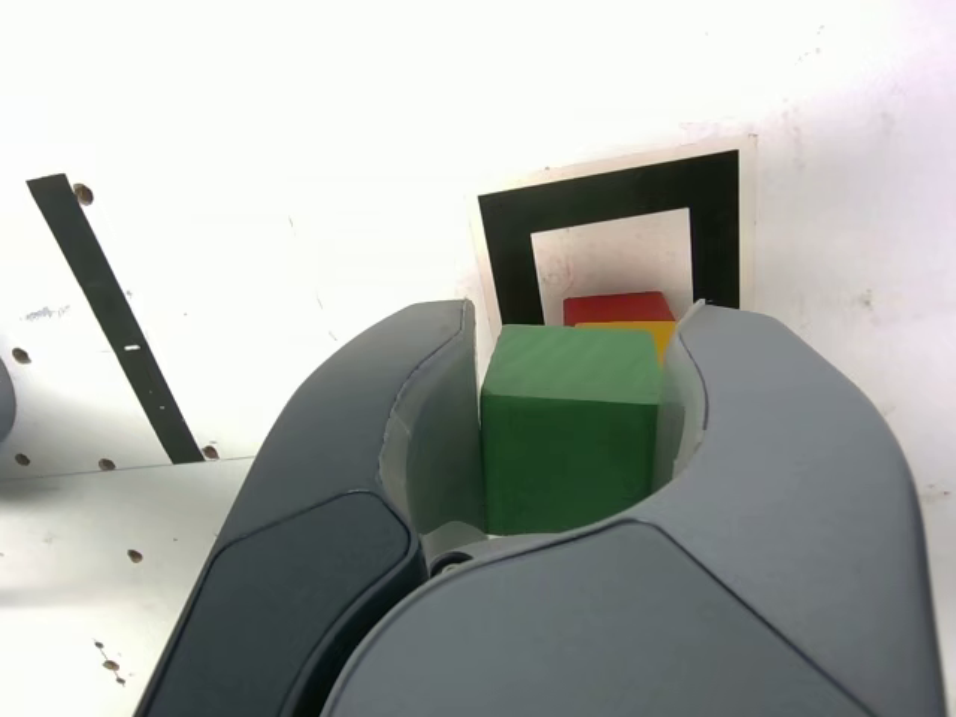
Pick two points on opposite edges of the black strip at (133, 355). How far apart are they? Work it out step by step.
Real span ≈ 14.8 cm
Edges: (45, 178), (187, 463)
Span in pixels = √((187 - 45)² + (463 - 178)²) = 318 px
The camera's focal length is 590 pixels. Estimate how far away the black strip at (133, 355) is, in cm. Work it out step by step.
Distance from the camera = focal length × real span / span in pixels = 590 × 14.8 / 318 = 27.5 cm
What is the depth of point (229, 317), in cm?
26.6
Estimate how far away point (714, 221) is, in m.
0.224
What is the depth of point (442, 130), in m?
0.220
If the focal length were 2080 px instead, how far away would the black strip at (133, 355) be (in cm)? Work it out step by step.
Distance from the camera = focal length × real span / span in pixels = 2080 × 14.8 / 318 = 96.8 cm
